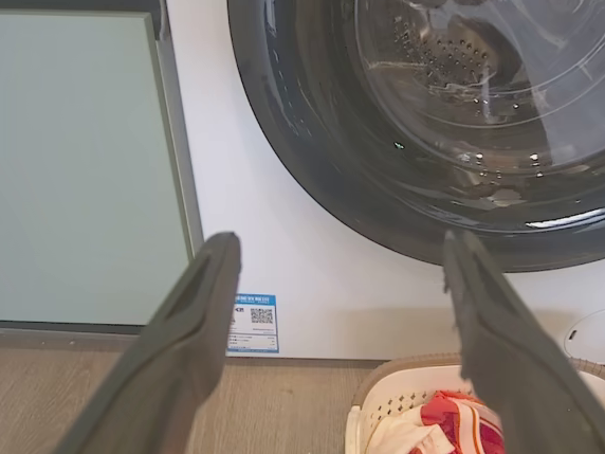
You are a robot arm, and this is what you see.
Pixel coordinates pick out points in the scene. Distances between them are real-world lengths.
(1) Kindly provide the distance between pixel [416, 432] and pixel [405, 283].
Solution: About 15.8 cm
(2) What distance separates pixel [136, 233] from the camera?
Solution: About 58.5 cm
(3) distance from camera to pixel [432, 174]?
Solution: About 48.6 cm
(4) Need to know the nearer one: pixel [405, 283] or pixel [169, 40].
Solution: Pixel [169, 40]
